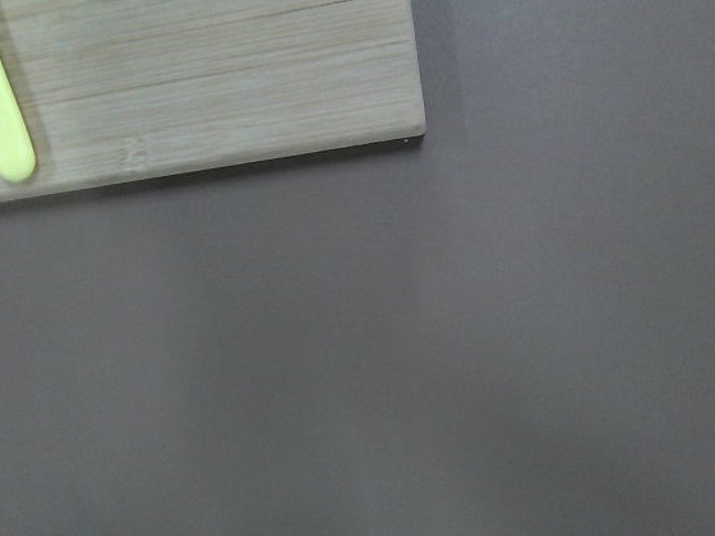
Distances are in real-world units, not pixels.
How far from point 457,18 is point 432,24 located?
1.2 centimetres

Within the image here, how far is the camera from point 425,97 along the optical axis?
0.940ft

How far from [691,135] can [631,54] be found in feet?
0.155

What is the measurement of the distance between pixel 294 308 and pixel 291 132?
8.8cm

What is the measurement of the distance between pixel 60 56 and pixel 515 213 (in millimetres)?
236

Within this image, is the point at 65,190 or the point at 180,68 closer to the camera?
the point at 180,68

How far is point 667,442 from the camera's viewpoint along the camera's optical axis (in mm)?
284

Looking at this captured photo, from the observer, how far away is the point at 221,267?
30.7 centimetres

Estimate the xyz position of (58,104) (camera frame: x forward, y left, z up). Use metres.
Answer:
(0.298, 0.148, 0.081)

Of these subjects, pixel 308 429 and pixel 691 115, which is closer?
pixel 691 115

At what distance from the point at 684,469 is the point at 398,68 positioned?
238 mm

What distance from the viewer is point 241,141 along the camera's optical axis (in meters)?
0.287

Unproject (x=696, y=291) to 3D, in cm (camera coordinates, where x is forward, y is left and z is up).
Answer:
(27.7, -16.1, -1.1)

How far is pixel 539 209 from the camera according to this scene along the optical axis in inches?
11.16

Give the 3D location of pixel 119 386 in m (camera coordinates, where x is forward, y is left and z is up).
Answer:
(0.320, 0.128, -0.064)

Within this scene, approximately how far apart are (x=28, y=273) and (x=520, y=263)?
10.15 inches

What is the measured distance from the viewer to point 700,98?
0.270 meters

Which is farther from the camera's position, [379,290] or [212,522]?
[212,522]

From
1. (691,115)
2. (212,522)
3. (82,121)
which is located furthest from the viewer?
(212,522)

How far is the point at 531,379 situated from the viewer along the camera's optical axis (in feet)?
0.952

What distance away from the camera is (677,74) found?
0.270 m

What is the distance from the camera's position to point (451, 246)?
0.952ft

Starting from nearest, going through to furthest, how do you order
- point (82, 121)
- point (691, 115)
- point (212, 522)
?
point (691, 115), point (82, 121), point (212, 522)
